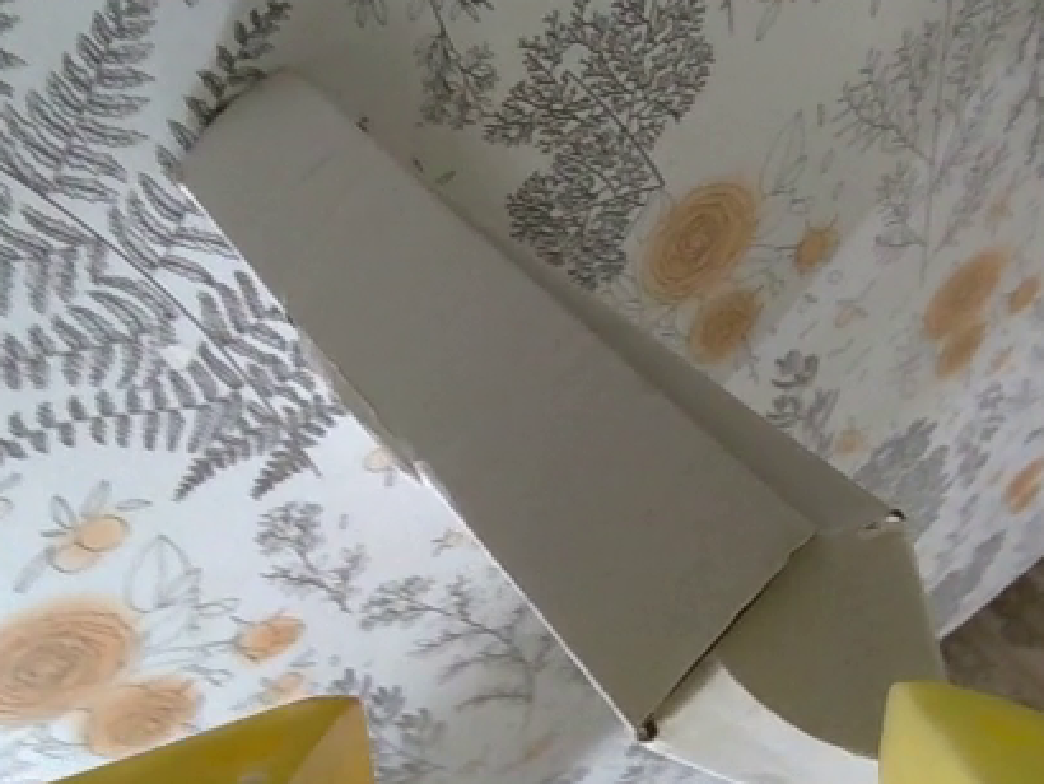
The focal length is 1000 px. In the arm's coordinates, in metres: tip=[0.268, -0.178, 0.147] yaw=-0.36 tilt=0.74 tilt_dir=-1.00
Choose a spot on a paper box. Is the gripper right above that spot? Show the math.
Paper box: pixel (732, 591)
Going straight down, the gripper lands at: (142, 101)
Offset right in the picture ≈ 0.018 m
Offset up in the picture ≈ 0.001 m
Picture right, in the arm's axes = (cos(yaw), sin(yaw)) = (cos(-0.36), sin(-0.36)) = (0.936, -0.352)
Picture up, in the arm's axes = (-sin(yaw), cos(yaw)) = (0.352, 0.936)
Move = offset right * picture right + offset up * picture up = 0.018 * (0.936, -0.352) + 0.001 * (0.352, 0.936) = (0.017, -0.005) m
Goal = tip + move = (0.268, -0.178) + (0.017, -0.005) = (0.285, -0.183) m
Length of the move = sqrt(0.017^2 + (-0.005)^2) = 0.018 m
Lined up (within 0.02 m)? 0.018 < 0.02, so yes
